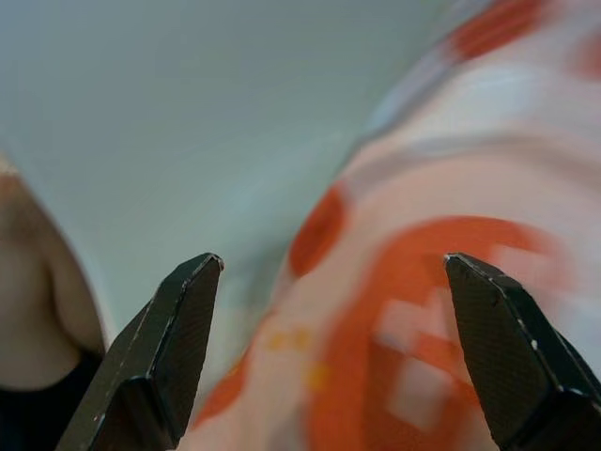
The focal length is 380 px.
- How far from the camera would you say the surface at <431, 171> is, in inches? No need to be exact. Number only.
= 6
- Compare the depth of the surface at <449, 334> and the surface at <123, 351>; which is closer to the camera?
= surface at <123, 351>
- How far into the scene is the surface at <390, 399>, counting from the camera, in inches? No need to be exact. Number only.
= 5
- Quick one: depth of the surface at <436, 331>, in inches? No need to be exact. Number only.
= 4
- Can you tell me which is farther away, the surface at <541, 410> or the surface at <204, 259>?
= surface at <204, 259>
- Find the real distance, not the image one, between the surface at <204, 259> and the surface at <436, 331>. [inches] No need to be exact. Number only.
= 3
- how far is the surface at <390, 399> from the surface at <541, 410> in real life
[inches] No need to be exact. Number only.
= 2
